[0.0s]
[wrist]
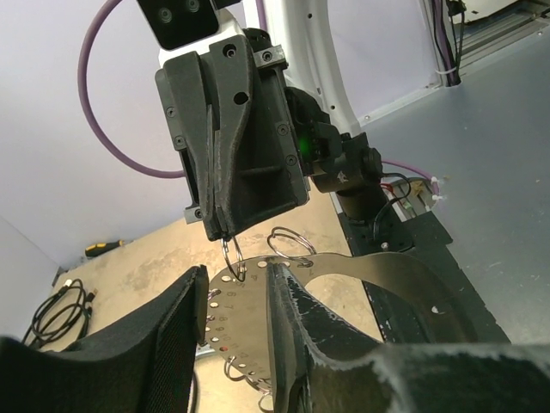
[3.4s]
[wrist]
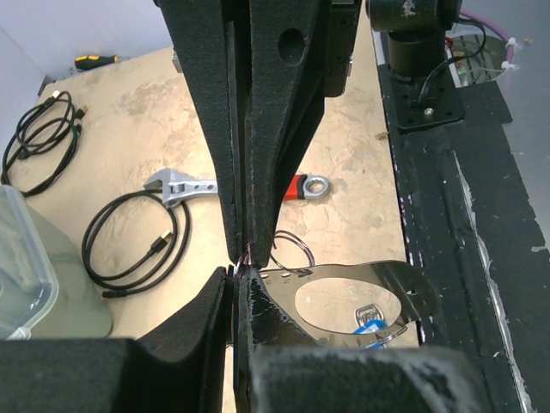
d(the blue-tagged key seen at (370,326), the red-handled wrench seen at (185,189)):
29 centimetres.
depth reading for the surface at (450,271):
34 centimetres.
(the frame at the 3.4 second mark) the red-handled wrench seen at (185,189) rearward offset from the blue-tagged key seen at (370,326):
15 centimetres.
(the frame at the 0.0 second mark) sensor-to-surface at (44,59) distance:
67 centimetres.
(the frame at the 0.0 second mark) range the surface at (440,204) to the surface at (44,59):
73 centimetres.
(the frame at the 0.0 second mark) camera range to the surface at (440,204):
52 centimetres.
